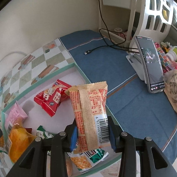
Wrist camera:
<question>What distance is there between the spot at <80, 142> and the green-and-white packet at <90, 158>, in centimeters? Round it.</question>
<answer>5 cm</answer>
<question>What distance is there between the spot at <135, 41> and the held tan packet at <90, 115>, in centimeters? Round it.</question>
<answer>22 cm</answer>
<question>What distance is there between the spot at <70, 64> and the spot at <144, 132>, in centimeters? Round it.</question>
<answer>24 cm</answer>
<question>What distance is there between the spot at <126, 30> and the spot at <136, 132>, in centimeters? Round it.</question>
<answer>60 cm</answer>
<question>Depth of the green-and-white packet at <90, 158> from the viewer, in centimeters? Round it.</question>
<answer>10 cm</answer>
<question>Tell me how far into the scene the spot at <70, 64> sits, measured from the camera. (Unit: centimeters) Round it.</question>
<answer>21 cm</answer>
<question>what depth is the held tan packet at <90, 115> at
(Unit: centimeters) Round it.</question>
<answer>9 cm</answer>
